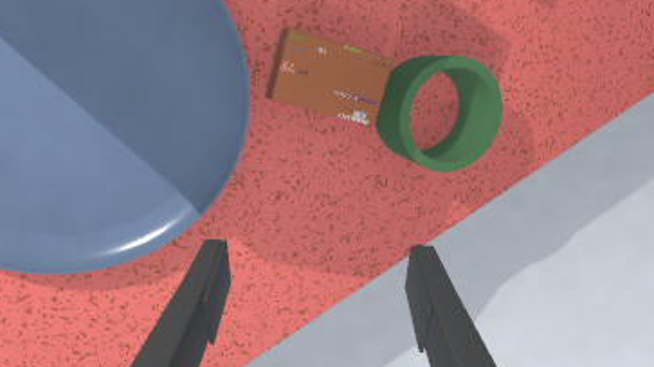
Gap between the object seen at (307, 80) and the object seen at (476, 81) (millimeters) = 7
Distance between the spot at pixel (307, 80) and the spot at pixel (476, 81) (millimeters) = 142
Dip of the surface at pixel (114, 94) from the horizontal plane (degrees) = 0
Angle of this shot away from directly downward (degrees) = 25
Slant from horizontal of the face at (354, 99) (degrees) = 0
